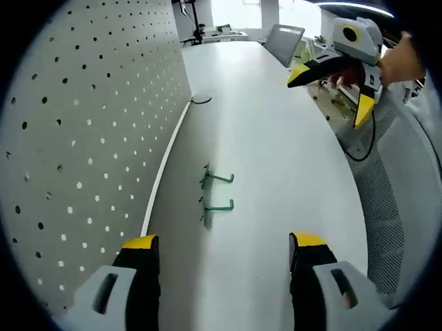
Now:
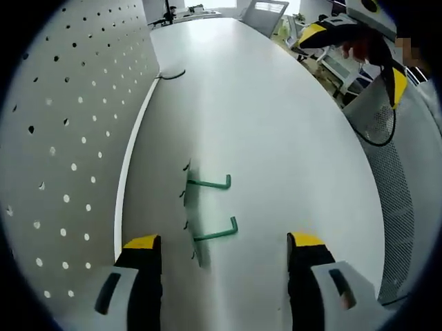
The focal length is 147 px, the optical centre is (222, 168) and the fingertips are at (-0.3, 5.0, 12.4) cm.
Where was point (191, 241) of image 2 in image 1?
[202, 209]
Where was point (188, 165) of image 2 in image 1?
[207, 165]
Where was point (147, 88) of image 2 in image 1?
[180, 111]
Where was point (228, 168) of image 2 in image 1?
[234, 169]
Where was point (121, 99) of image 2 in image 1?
[154, 114]
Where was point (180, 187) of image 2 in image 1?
[200, 177]
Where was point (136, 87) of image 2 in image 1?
[168, 106]
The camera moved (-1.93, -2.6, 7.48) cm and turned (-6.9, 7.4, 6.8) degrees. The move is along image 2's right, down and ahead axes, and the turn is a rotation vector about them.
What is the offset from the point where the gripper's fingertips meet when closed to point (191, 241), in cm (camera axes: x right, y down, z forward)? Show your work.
Same point in image 1: (202, 209)
Lens distortion: too large to triangulate
Depth ≈ 11.7 cm
Right of the camera ≈ -2.8 cm
Down from the camera ≈ 6.6 cm
From the fingertips = (right, down, depth) − fingertips = (-2.8, 6.6, 11.7) − (-0.3, 5.0, 12.4) = (-2.5, 1.6, -0.7) cm
Would closing now pinch that exact spot? maybe
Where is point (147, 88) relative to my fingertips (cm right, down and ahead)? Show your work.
Same point in image 1: (180, 111)
Lens distortion: too large to triangulate
Depth ≈ 20.1 cm
Right of the camera ≈ -13.1 cm
Down from the camera ≈ -13.8 cm
From the fingertips = (right, down, depth) − fingertips = (-13.1, -13.8, 20.1) − (-0.3, 5.0, 12.4) = (-12.8, -18.8, 7.7) cm
Would closing now pinch that exact spot? no
